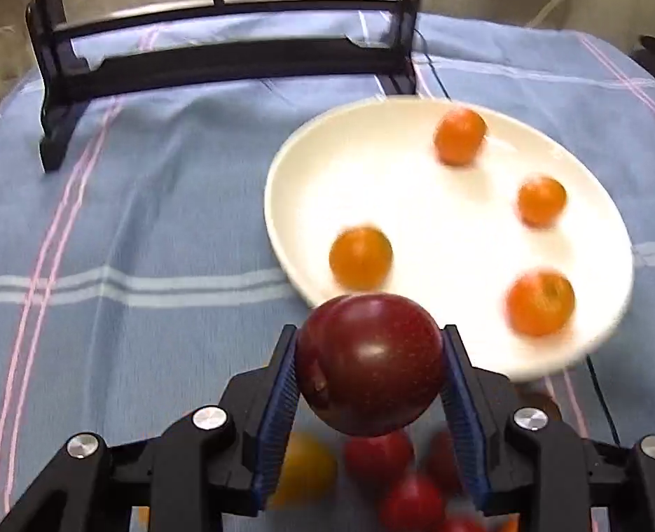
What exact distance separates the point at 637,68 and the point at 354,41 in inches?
19.71

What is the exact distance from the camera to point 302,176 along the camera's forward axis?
301mm

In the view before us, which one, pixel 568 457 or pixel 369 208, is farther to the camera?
pixel 369 208

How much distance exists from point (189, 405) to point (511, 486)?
0.190 metres

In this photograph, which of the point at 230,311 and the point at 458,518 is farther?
the point at 230,311

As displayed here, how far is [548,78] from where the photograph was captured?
472mm

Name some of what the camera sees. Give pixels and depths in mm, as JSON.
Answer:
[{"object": "white plate", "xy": [375, 185], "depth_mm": 318}, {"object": "dark red plum", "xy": [371, 363], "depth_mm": 95}]

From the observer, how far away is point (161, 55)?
34.8 cm

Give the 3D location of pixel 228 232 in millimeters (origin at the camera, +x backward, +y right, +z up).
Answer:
(-293, -69, 23)

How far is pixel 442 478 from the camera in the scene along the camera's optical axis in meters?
0.176

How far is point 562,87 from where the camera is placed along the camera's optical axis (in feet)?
1.504

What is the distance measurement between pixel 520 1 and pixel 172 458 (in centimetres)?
126.2

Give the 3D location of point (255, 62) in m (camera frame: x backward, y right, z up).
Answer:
(-0.368, -0.071, 0.188)

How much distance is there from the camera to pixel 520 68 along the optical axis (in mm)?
484

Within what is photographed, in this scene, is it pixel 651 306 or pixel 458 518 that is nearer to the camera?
pixel 458 518

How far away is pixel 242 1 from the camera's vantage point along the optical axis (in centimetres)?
31.8

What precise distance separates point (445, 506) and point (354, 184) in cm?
22.7

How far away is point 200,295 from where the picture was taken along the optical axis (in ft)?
0.854
